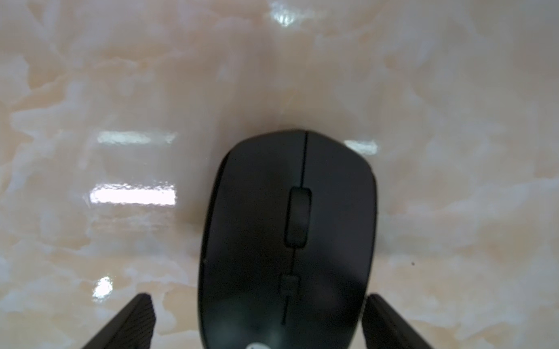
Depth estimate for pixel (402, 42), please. Close to 9.3 cm.
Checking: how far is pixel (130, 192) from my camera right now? It's about 10.4 cm away.
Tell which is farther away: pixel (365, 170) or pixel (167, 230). Pixel (167, 230), by depth.
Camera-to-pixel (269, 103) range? The camera is 9.6 cm from pixel (269, 103).
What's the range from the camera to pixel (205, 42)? 8.7 cm.
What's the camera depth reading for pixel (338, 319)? Roughly 9.5 cm.
